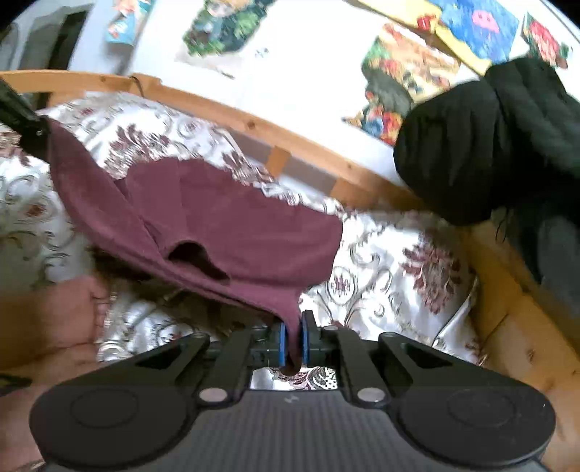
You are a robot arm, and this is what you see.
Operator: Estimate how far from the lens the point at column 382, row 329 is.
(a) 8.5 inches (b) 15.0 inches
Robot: b
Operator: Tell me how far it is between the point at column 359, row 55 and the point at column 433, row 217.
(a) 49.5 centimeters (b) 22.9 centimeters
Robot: a
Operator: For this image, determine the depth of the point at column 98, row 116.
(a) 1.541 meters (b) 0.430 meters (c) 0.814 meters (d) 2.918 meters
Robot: b
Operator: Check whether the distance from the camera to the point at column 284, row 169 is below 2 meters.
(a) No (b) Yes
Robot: b
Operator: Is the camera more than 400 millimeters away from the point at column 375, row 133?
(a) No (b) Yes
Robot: b
